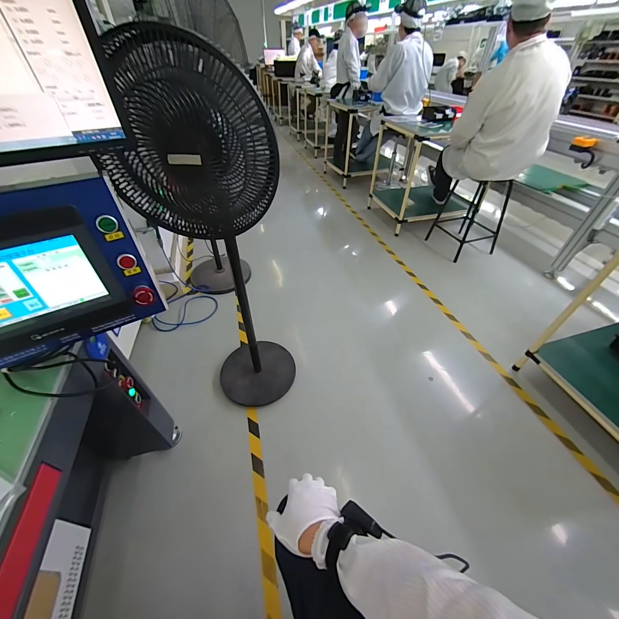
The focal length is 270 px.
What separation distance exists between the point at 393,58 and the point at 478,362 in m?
2.328

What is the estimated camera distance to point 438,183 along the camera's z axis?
7.458ft

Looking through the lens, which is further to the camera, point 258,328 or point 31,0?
point 258,328

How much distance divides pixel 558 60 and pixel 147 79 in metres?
1.737

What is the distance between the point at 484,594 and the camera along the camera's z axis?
279mm

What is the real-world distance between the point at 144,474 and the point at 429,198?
284.1cm

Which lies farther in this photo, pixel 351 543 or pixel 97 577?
pixel 97 577

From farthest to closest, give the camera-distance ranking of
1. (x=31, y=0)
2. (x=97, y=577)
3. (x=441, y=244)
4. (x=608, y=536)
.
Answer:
(x=441, y=244)
(x=608, y=536)
(x=97, y=577)
(x=31, y=0)

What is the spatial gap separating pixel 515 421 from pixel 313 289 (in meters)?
1.312

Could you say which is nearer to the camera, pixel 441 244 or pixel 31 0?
pixel 31 0

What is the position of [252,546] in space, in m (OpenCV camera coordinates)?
(-0.195, 0.806, 0.930)

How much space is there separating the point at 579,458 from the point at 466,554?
629 mm

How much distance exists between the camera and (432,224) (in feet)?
7.187

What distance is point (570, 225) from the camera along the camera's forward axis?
1792 mm

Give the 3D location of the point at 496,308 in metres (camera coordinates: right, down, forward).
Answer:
(1.388, -0.004, 2.033)

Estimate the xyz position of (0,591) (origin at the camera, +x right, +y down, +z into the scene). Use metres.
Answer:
(-0.411, 0.375, 0.364)

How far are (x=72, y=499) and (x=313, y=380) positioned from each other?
36.18 inches

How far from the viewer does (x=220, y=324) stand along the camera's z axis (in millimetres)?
1619

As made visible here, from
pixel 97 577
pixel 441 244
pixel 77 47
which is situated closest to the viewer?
pixel 77 47

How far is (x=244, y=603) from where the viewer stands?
841 mm

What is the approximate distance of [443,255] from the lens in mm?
2128

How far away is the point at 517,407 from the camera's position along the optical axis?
49.62 inches

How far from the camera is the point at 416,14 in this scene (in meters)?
1.952
